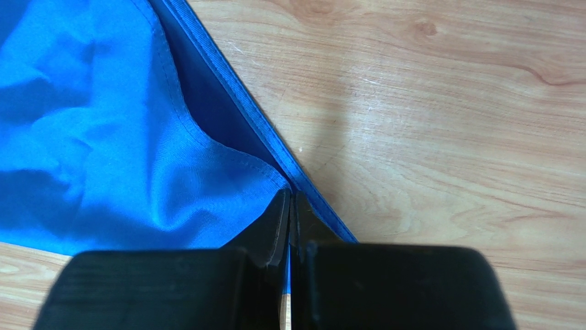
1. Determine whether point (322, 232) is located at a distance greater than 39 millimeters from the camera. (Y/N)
Y
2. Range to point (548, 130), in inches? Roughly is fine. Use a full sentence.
The camera sees point (548, 130) at a depth of 5 inches.
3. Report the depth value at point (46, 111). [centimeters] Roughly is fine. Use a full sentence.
The range from the camera to point (46, 111) is 15 centimeters.
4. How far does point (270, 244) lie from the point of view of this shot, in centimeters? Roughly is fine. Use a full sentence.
Relative to the camera, point (270, 244) sits at a depth of 8 centimeters.
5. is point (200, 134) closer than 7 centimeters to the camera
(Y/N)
N
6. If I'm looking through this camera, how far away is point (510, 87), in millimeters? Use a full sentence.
Measured from the camera, point (510, 87) is 130 millimeters away.
